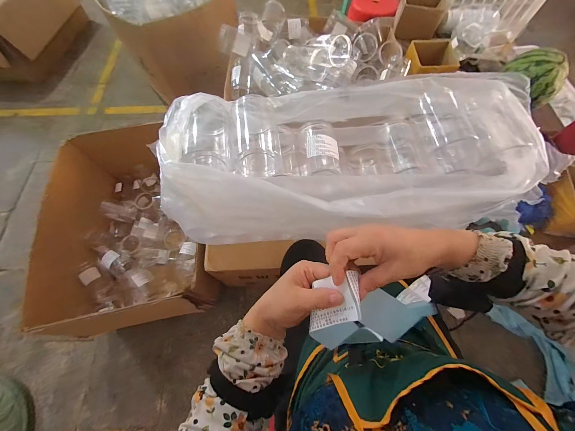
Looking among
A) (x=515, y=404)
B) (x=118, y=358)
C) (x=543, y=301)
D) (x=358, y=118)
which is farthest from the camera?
(x=118, y=358)

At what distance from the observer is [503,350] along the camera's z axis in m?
1.032

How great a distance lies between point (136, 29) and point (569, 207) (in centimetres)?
169.5

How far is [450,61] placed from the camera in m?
0.902

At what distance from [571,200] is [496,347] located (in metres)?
0.724

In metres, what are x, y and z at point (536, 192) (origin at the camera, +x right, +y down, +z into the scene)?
(0.435, -0.040, 0.430)

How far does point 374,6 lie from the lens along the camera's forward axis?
1475 mm

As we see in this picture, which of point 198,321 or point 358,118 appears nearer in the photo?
point 358,118

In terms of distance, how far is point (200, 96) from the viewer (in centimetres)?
41.3

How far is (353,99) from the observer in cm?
53.4

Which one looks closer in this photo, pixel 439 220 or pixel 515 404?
pixel 515 404

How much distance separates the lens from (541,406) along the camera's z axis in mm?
217

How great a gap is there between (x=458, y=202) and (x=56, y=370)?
1.457 metres

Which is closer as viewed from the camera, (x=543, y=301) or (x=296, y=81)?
(x=543, y=301)

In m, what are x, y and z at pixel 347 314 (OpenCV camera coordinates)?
(0.065, 0.106, 0.264)

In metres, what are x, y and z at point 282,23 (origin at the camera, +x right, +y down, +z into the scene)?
(-0.019, -0.721, 0.923)

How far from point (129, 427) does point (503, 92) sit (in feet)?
4.947

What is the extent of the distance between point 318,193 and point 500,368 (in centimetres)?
122.7

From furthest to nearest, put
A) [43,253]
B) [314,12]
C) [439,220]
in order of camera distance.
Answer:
1. [314,12]
2. [43,253]
3. [439,220]

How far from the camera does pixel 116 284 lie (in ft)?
3.235

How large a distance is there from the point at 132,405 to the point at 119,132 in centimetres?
116.4

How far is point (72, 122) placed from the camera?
151.9 cm

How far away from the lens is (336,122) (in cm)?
59.6
